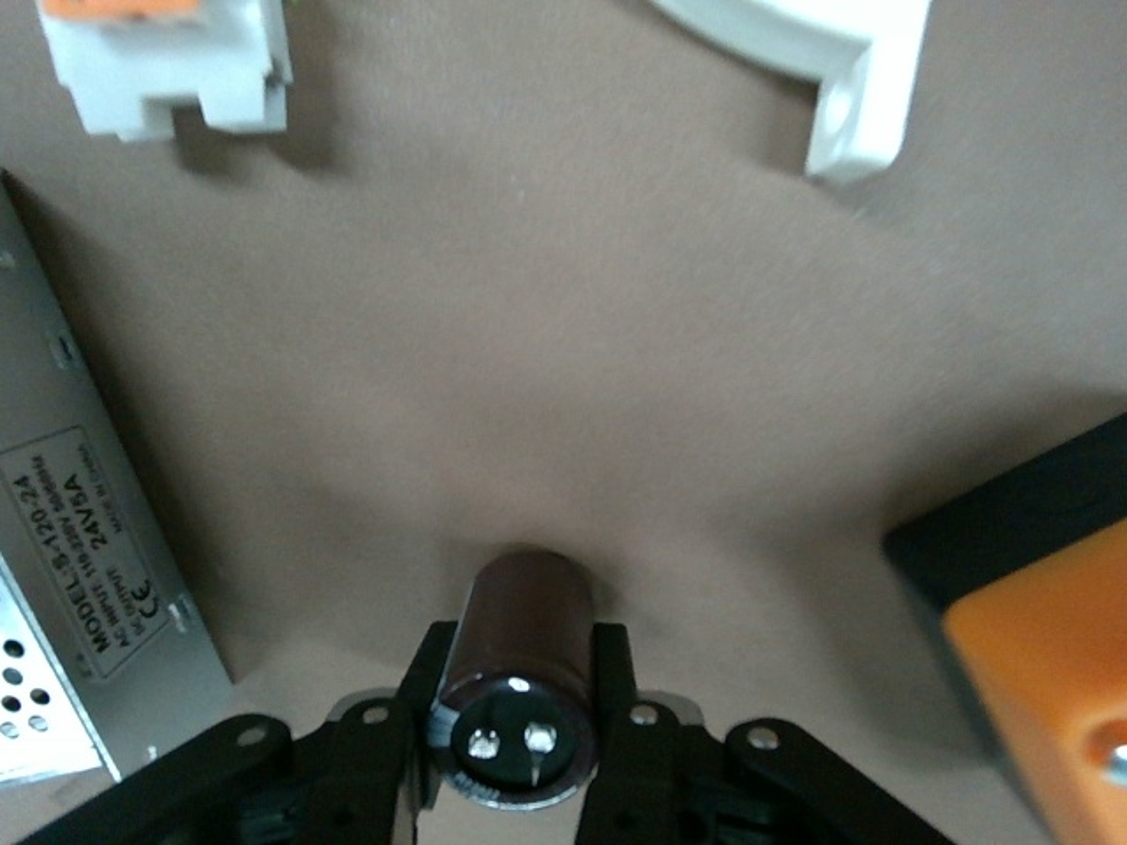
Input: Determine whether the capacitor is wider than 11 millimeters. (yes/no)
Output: yes
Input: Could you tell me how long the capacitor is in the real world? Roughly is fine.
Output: about 50 millimeters
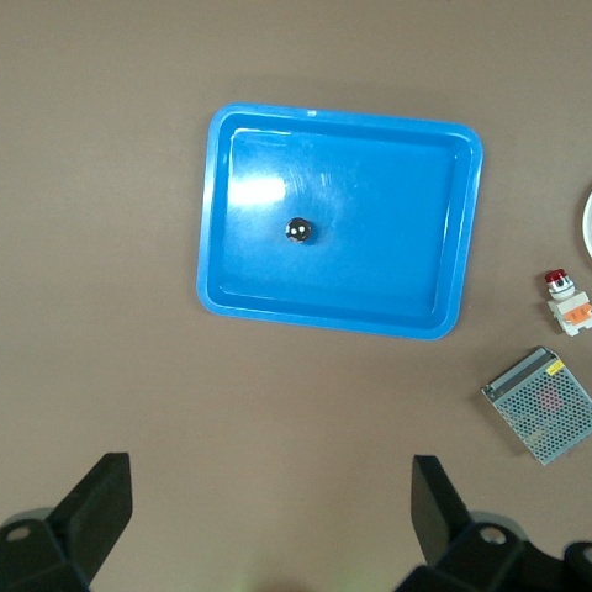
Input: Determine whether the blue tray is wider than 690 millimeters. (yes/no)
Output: no
